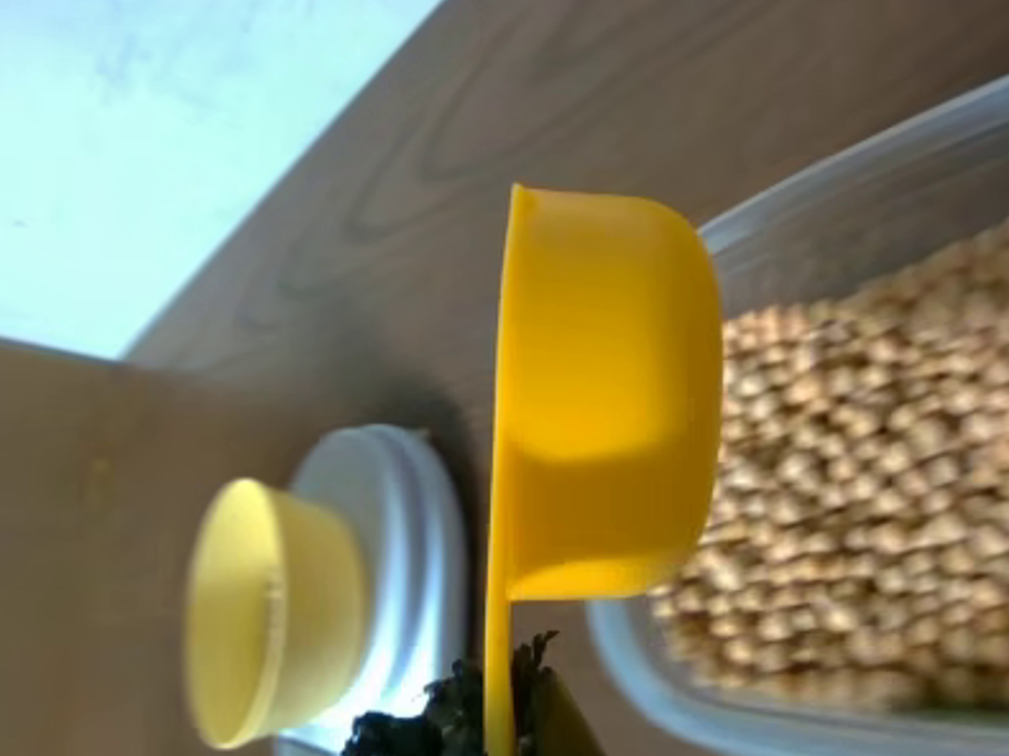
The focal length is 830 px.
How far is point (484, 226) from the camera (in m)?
0.407
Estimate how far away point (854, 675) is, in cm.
16.6
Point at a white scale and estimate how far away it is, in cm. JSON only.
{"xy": [371, 473], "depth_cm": 37.7}
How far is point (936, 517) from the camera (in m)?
0.167
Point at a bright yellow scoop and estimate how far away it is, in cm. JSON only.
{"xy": [611, 302], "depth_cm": 10.3}
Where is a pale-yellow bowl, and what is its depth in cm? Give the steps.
Location: (310, 629)
Opposite edges: (275, 491), (275, 731)
Apparent size = 731 - 491 = 240 px
Real size ≈ 9.9 cm
Distance = focal length · real size / apparent size = 830 · 9.9 / 240 = 34.2 cm
